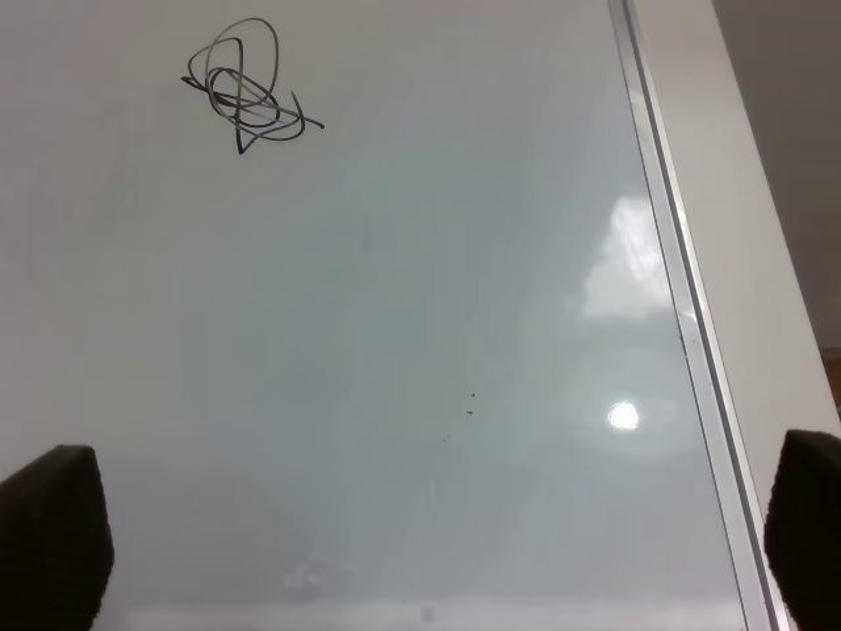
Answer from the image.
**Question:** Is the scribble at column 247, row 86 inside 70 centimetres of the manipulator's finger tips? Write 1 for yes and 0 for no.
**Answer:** 1

